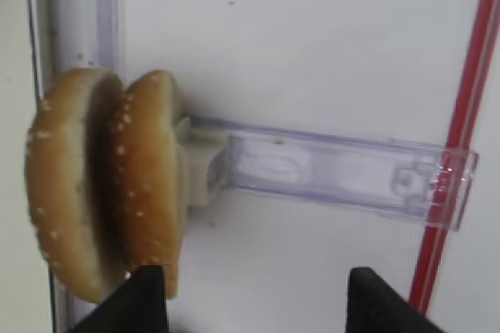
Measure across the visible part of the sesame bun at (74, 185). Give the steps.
Physical span ≈ 7.5 cm
Endpoints: (72, 70), (76, 294)
Span in pixels = √((76 - 72)² + (294 - 70)²) = 224 px
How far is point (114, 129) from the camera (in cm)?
15.6
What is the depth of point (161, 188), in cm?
14.7
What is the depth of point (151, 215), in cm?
15.0
